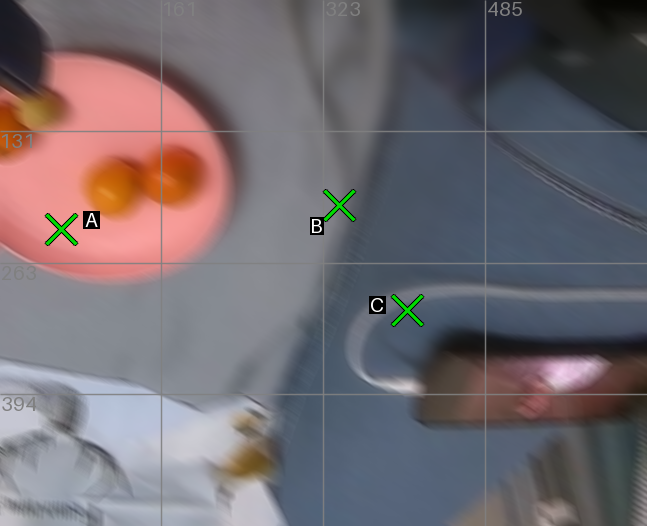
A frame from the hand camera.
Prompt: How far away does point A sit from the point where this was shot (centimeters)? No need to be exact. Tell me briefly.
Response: 43 cm from the camera.

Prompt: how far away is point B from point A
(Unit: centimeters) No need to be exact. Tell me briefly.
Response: About 21 cm.

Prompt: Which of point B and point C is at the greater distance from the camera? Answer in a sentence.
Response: Point B is more distant.

